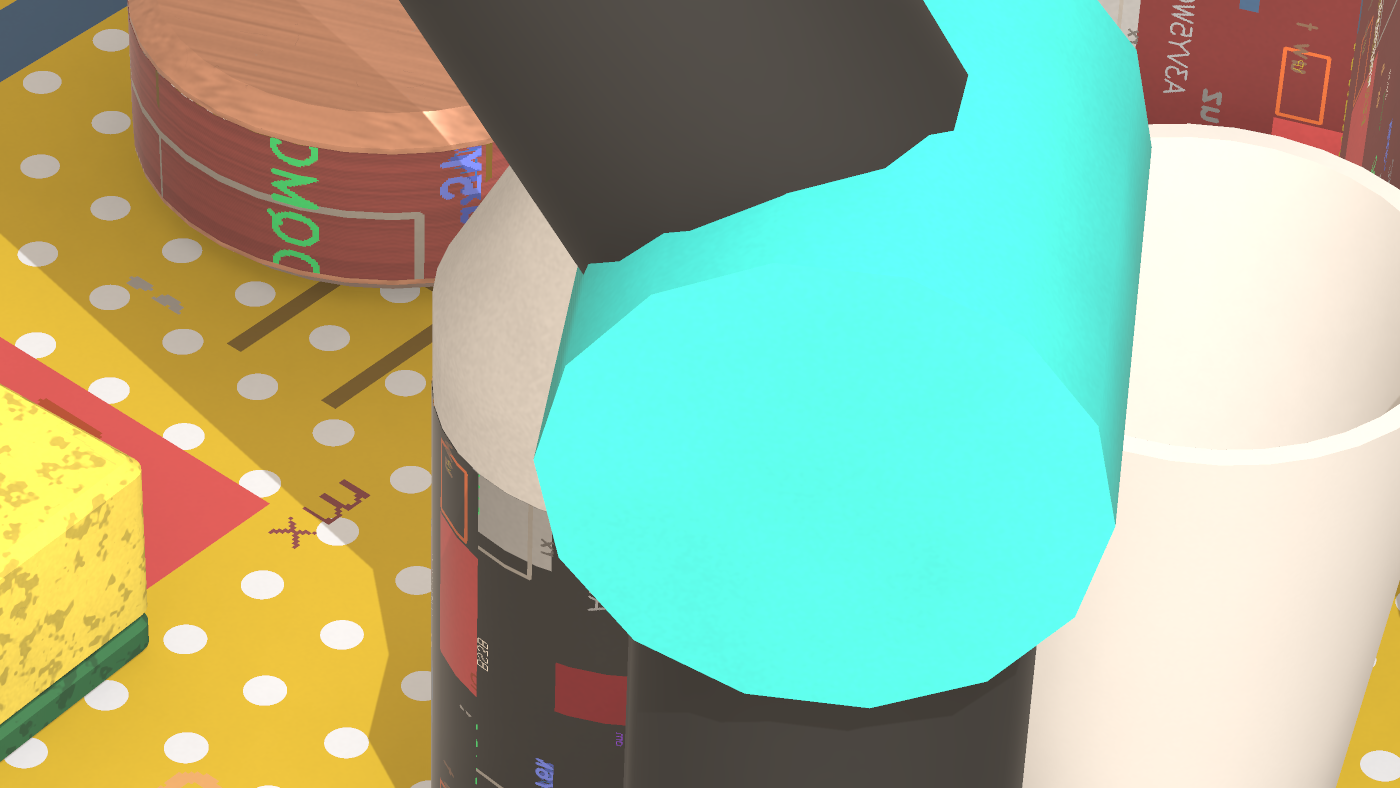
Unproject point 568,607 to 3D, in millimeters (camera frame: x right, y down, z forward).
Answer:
(-17, 27, 677)

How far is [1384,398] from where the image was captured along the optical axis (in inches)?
28.02

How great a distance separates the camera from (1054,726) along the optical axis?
703mm

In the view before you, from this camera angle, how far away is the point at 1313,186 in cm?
71.0

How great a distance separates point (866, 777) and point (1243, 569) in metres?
0.106

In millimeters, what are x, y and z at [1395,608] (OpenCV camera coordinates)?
(104, 32, 791)

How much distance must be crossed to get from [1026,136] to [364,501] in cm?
26.9

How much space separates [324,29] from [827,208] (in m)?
0.314

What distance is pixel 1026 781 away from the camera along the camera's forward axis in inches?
28.15

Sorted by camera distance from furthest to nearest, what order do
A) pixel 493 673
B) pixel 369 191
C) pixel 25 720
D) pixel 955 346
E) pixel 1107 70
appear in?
pixel 369 191
pixel 25 720
pixel 493 673
pixel 1107 70
pixel 955 346

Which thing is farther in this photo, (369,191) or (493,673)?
(369,191)

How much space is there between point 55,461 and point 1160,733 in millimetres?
166

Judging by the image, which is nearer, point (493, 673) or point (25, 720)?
point (493, 673)

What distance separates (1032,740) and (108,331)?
19.3cm

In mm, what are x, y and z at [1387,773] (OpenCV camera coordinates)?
(99, 55, 764)

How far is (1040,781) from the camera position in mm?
713

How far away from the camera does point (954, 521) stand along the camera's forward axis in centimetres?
54.4

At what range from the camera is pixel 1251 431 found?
73.4 cm

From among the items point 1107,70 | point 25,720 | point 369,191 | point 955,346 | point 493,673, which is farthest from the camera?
point 369,191

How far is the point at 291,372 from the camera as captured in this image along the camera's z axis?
825mm

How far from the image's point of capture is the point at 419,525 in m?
0.798

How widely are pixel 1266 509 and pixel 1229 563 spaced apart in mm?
11

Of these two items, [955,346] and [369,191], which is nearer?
[955,346]
